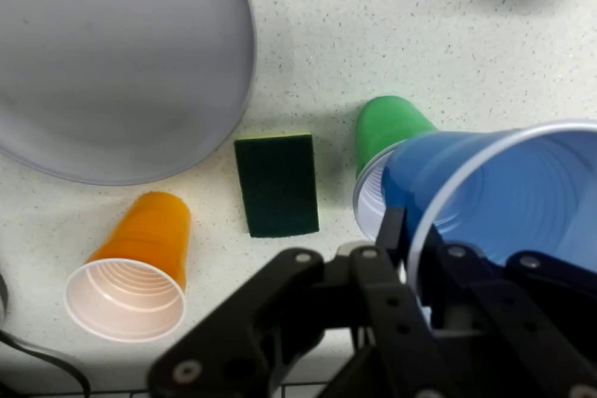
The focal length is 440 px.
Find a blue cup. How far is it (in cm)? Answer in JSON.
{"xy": [567, 189], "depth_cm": 18.5}
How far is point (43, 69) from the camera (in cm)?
36.2
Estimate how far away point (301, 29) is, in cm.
35.9
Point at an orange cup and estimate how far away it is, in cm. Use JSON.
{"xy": [124, 290], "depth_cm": 39.7}
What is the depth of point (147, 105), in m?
0.383
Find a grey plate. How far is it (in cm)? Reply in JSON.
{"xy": [92, 65], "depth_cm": 36.2}
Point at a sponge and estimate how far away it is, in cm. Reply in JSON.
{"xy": [275, 159], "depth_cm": 40.3}
